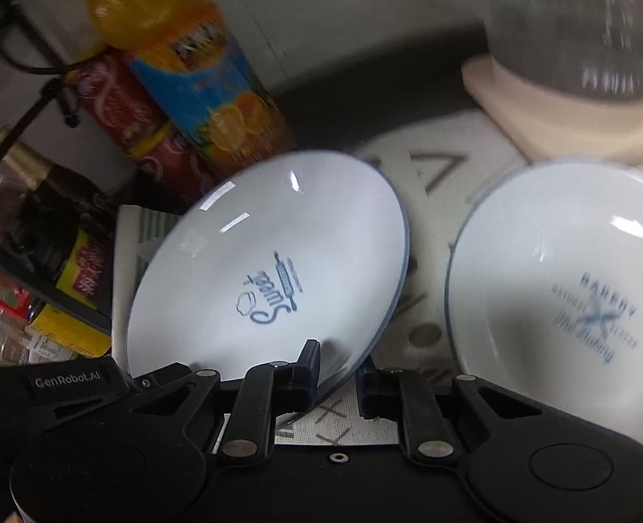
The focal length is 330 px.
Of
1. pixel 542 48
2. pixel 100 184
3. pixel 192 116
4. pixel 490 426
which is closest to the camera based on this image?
pixel 490 426

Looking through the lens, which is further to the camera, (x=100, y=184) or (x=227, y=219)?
(x=100, y=184)

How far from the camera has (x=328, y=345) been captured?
0.525 feet

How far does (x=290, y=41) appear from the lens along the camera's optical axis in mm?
257

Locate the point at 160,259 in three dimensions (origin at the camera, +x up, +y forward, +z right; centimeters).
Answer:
(0.2, 21.4, -11.2)

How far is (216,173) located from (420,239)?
0.180 metres

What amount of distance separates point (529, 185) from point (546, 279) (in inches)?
2.06

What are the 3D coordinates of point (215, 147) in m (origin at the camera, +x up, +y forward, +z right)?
(0.088, 0.239, -0.083)

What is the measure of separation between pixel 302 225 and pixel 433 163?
10.2 centimetres

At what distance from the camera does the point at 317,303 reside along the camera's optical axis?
0.590 feet

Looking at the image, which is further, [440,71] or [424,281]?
[440,71]

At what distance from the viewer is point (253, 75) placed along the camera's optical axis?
223 mm

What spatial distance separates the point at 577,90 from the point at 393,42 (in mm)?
188

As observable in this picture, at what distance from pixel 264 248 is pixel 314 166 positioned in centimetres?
6.0

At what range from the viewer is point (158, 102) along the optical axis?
0.681ft

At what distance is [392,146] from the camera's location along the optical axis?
0.794 feet

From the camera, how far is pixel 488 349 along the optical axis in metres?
0.132

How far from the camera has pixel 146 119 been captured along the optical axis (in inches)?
9.21

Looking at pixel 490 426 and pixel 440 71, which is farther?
pixel 440 71

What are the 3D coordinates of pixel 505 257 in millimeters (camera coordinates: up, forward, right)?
(3, 153, 94)

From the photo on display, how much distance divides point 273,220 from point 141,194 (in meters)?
0.156

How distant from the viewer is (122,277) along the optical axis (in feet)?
0.716

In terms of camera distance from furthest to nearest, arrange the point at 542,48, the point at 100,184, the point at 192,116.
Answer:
the point at 100,184, the point at 192,116, the point at 542,48
